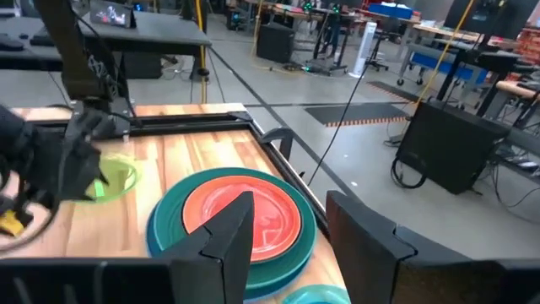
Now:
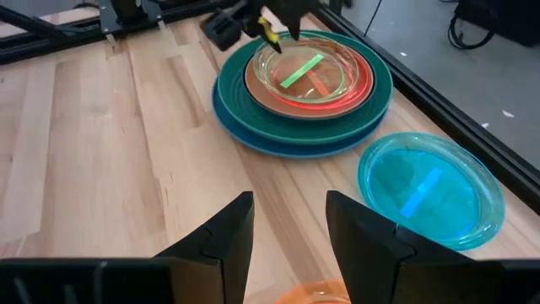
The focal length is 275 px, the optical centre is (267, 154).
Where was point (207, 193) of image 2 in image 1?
out of view
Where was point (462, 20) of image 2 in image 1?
[402, 163]
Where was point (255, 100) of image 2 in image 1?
[186, 233]
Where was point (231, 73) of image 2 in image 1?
[173, 200]
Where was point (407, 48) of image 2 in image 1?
[358, 179]
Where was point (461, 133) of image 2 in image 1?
hidden
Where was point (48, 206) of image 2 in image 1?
out of view
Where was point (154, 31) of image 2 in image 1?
[118, 142]
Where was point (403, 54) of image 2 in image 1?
[354, 184]
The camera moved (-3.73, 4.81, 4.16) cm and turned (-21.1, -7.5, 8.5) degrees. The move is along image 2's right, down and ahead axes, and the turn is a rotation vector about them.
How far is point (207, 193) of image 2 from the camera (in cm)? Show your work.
In image 1: out of view, so can't triangulate
Depth ≈ 33.9 cm
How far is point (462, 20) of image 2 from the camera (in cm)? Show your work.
In image 1: (402, 163)
Lens distortion: small
Corrected for the turn = (402, 163) rotated by (21.1, 7.5, -8.5) degrees = (455, 27)
Parallax in x = 455 − 462 = -7 px, too small to triangulate
Depth ≈ 191.9 cm
